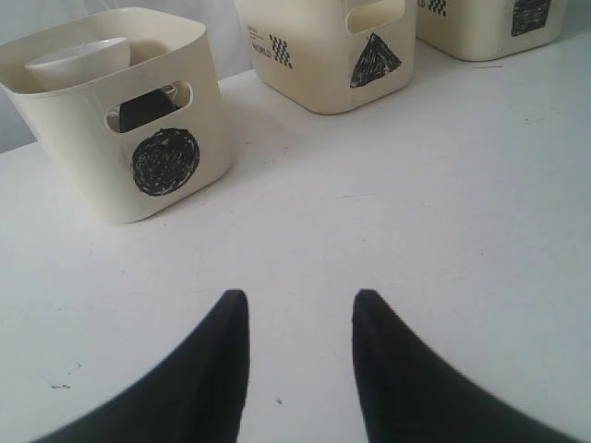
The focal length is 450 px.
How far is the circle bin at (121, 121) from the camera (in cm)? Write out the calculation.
Actual size ≈ 15.7 cm
Edges: (40, 141), (217, 84)
Apparent size = √((217 − 40)² + (141 − 84)²) = 186 px
Depth = focal length × actual size / apparent size = 450 × 15.7 / 186 = 38.0 cm
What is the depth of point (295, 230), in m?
0.391
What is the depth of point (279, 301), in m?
0.328
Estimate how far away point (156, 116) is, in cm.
41.0
